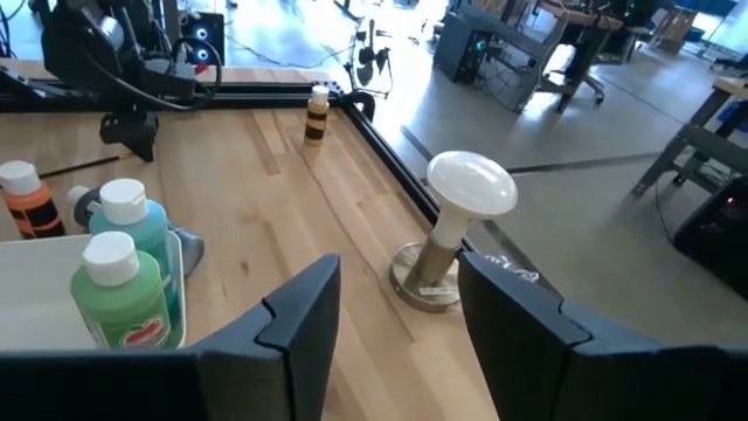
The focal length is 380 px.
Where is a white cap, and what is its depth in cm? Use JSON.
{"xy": [110, 257], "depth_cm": 22.3}
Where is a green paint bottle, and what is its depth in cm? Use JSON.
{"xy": [118, 282], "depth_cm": 23.0}
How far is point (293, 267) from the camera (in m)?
0.457
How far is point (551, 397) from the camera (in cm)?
6.4
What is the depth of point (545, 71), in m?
3.332
